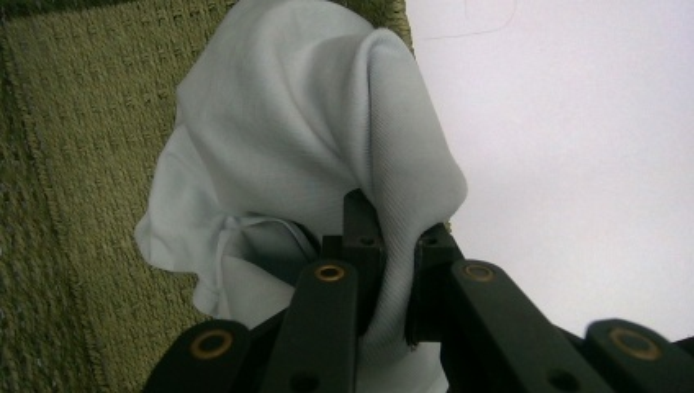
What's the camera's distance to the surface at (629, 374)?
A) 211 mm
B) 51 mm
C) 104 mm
B
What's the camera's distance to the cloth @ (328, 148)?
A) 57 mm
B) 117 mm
B
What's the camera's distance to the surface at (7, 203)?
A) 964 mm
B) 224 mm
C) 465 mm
B
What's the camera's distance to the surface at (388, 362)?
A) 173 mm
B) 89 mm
B
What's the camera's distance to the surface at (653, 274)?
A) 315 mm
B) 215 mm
A
